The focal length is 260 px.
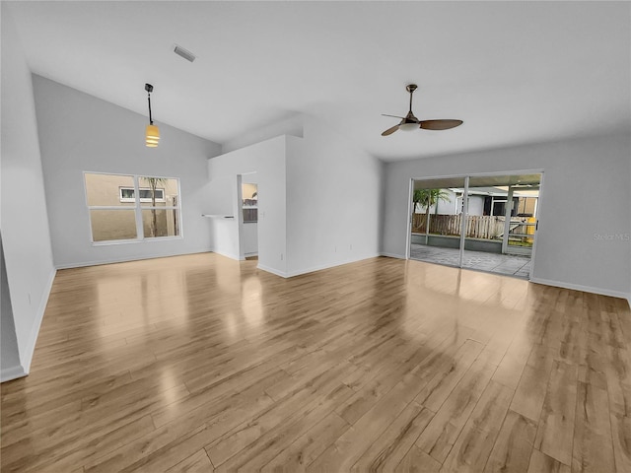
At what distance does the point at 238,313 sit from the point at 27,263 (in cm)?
219

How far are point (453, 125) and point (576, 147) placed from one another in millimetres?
2808

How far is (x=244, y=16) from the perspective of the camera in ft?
8.29

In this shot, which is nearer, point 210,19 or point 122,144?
point 210,19

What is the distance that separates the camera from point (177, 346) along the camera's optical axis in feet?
8.14

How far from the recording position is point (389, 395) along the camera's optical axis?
1.88m

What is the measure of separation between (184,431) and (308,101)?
425 centimetres

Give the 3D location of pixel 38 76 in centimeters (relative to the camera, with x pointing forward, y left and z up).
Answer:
(458, 488, 283)

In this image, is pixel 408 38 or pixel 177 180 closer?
pixel 408 38

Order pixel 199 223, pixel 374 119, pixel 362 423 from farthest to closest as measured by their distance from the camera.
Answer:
pixel 199 223 > pixel 374 119 > pixel 362 423

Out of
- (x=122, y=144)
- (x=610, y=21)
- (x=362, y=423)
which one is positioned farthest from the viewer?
(x=122, y=144)

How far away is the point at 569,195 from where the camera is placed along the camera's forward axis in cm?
426

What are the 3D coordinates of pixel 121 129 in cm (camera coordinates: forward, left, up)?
(550, 411, 227)

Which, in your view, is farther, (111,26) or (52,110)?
(52,110)

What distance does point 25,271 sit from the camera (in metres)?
2.55

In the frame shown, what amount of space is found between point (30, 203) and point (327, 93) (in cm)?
406

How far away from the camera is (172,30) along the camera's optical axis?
286 centimetres

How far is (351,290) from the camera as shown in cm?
416

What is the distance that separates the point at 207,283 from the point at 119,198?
450cm

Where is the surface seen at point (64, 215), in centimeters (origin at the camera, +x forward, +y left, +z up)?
(507, 489, 41)

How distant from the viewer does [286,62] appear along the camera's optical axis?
3.16m

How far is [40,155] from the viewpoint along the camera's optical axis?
4680mm

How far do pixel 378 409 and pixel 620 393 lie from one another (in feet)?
6.03
